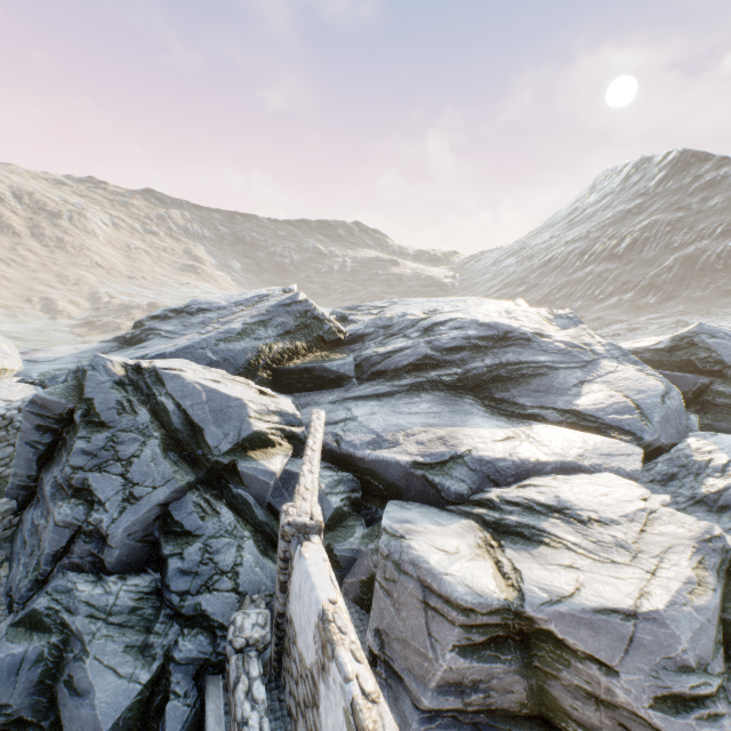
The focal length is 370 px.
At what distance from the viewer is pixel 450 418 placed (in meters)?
12.5

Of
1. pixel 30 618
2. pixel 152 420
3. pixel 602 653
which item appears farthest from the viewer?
pixel 152 420

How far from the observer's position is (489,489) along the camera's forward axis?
9.62m

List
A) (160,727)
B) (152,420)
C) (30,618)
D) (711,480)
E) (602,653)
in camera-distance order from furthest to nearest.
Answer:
(711,480)
(152,420)
(30,618)
(160,727)
(602,653)

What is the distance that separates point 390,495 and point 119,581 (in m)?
6.42

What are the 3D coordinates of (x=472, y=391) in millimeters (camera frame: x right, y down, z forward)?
(4333, 1043, 14828)

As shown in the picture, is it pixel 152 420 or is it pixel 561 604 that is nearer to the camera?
pixel 561 604

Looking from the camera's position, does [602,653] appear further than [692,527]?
No

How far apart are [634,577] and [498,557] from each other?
2.27 m

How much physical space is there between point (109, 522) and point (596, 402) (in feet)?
49.5

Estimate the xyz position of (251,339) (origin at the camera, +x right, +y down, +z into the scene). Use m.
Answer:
(-4.30, -0.97, 13.84)

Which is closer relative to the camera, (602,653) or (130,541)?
(602,653)

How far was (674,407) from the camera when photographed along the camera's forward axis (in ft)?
45.8

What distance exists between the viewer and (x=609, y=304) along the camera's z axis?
72188 mm

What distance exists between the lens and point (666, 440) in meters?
12.6

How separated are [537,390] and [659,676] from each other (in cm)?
1026

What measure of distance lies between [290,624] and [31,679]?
445cm

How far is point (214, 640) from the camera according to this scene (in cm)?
687

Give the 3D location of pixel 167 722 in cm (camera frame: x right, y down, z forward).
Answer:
(-339, 611, 626)

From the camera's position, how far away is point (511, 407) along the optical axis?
1386 cm

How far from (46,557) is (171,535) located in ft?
7.54

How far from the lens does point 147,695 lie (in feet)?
21.1

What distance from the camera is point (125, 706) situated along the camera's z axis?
6.09 m
